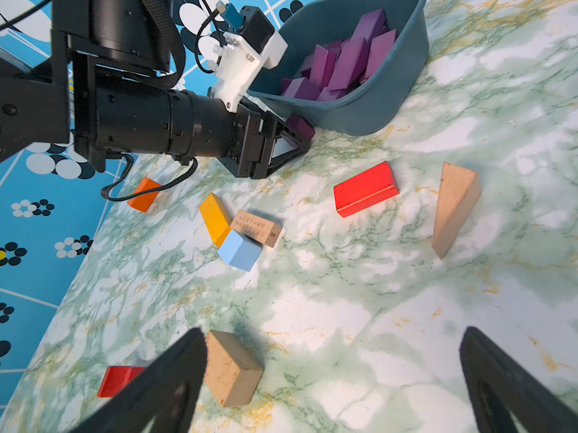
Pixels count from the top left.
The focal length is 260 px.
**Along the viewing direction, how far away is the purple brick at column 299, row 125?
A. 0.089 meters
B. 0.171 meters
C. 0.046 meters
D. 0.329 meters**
D

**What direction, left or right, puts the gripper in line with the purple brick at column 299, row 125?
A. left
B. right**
A

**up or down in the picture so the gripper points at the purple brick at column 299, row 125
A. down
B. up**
B

